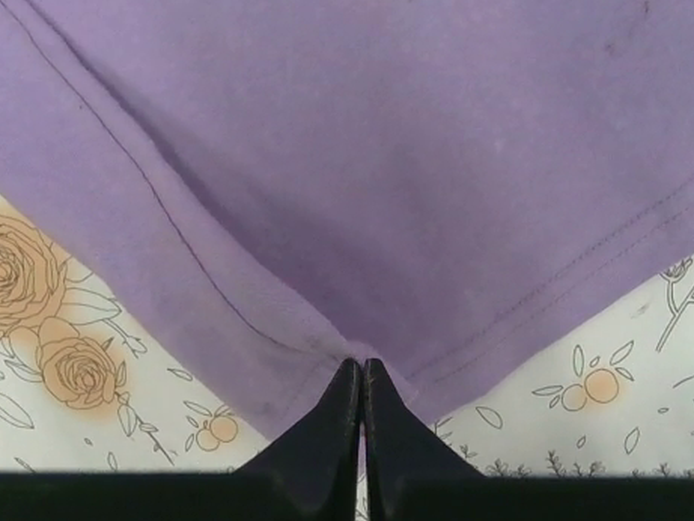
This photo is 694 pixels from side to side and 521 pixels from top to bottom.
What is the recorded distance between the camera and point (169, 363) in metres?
0.200

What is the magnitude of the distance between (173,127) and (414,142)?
0.238ft

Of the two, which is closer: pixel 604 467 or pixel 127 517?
pixel 127 517

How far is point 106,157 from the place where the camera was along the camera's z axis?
0.183 meters

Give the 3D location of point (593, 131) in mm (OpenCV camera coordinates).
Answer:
(74, -38, 176)

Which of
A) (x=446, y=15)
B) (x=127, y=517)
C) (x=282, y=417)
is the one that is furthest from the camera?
(x=282, y=417)

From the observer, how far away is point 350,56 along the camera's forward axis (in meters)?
0.176

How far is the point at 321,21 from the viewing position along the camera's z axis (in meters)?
0.174

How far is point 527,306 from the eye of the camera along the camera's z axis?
190 mm

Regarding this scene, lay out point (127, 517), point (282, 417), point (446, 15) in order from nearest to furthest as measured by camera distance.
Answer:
point (127, 517), point (446, 15), point (282, 417)

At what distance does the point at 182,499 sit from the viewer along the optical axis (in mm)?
33

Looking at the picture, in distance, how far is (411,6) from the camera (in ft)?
0.565

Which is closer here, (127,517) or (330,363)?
(127,517)

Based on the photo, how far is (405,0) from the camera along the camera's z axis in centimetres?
17.2

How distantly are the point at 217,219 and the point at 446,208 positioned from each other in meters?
0.071

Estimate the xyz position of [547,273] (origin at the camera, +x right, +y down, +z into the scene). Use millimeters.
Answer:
(64, 4, 186)

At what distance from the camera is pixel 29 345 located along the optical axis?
0.201 metres

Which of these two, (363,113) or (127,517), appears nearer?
(127,517)

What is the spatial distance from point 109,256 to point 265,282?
0.051 metres

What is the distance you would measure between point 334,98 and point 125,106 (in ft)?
0.205

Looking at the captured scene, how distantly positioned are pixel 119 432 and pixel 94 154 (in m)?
0.095

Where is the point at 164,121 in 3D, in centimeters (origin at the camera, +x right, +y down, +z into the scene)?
(-5.5, -4.2, 18.2)

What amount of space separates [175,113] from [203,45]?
0.070 ft
